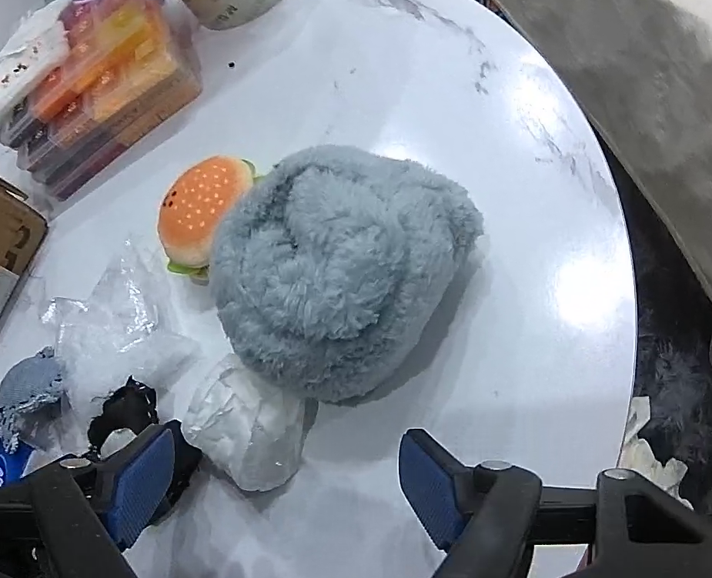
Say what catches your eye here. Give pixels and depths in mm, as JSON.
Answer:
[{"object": "bed", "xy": [693, 22], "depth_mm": 511}, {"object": "grey plush", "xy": [337, 277], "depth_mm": 170}, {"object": "white wad", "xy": [255, 431], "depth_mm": 205}]

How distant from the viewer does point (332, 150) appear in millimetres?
198

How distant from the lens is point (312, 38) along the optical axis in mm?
323

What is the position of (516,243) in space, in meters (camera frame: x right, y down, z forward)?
(0.065, -0.018, 0.227)

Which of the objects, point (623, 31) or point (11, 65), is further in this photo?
point (623, 31)

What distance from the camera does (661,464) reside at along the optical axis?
2.517 feet

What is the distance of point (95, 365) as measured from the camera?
0.821ft

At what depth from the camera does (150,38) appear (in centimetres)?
31.1

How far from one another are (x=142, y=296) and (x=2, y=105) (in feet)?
0.633

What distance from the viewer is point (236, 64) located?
1.115 ft

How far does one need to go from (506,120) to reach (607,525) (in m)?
0.211

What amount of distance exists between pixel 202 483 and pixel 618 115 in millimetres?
737

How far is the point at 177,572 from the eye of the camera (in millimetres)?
221

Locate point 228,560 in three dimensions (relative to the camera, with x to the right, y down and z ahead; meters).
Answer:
(-0.051, 0.113, 0.216)

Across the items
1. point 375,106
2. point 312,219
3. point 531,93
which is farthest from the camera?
point 375,106

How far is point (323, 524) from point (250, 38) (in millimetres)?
294

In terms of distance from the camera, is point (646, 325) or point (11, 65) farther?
point (646, 325)

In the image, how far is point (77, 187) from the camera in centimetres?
35.3
